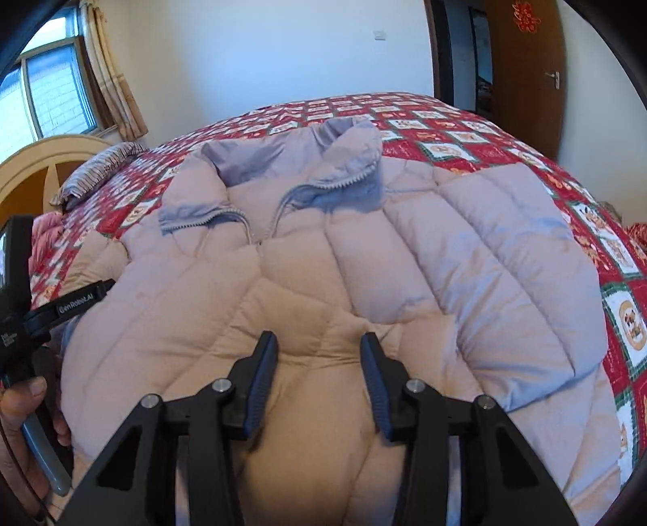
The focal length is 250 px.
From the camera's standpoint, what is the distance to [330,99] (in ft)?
2.89

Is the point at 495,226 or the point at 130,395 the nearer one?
the point at 130,395

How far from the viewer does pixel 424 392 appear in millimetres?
70

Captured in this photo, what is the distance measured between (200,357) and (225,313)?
0.092ft

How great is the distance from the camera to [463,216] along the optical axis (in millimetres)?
138

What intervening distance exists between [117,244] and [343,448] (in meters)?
0.30

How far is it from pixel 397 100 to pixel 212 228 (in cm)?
82.7

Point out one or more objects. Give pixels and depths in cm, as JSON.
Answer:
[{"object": "pale lilac-beige quilted puffer jacket", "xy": [364, 275], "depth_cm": 13.4}]

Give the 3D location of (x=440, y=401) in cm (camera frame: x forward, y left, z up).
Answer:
(6.5, -4.0, -4.0)

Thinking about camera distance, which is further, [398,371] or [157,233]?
[157,233]

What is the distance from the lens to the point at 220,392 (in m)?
0.07

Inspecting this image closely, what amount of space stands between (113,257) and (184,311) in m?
0.18

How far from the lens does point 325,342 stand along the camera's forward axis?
114mm

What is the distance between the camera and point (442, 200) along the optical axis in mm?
155

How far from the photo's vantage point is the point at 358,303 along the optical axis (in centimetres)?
12.8

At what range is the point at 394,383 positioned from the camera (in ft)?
0.26

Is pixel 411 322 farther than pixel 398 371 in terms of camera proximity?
Yes

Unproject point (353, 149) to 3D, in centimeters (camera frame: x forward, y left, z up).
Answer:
(19.1, -3.2, 10.8)
